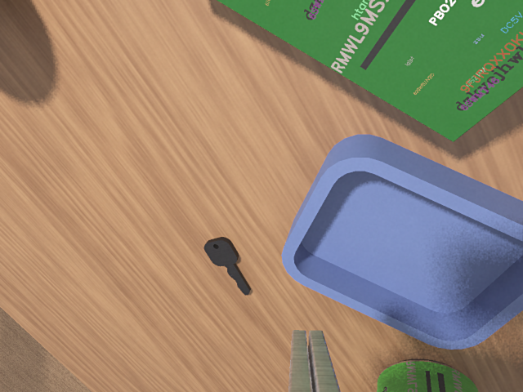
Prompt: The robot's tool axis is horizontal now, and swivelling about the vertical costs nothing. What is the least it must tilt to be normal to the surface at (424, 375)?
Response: about 0 degrees

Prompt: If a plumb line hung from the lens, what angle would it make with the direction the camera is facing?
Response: about 36 degrees

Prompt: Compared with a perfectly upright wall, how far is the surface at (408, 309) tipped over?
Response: about 0 degrees

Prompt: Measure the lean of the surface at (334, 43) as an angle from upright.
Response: about 68 degrees

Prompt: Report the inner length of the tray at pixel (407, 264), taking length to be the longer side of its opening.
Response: about 10.3cm

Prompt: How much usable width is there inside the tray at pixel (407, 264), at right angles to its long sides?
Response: about 7.4cm

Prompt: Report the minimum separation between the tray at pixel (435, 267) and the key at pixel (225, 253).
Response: about 4.3cm

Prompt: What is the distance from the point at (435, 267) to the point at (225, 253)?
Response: about 12.8cm

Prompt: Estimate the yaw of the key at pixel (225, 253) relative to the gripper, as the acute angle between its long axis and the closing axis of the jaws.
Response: about 64 degrees

